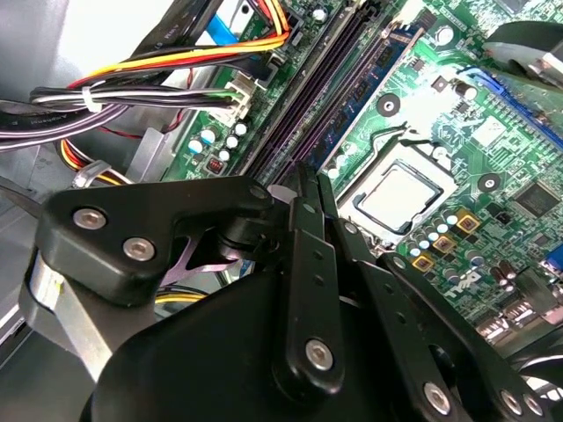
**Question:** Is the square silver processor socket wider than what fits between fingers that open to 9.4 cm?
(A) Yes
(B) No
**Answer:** B

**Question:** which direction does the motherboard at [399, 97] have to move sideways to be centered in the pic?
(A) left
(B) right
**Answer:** A

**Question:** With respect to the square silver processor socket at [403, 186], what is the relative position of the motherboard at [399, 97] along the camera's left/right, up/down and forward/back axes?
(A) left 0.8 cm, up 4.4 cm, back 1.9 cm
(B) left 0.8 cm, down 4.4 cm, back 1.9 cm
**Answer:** A

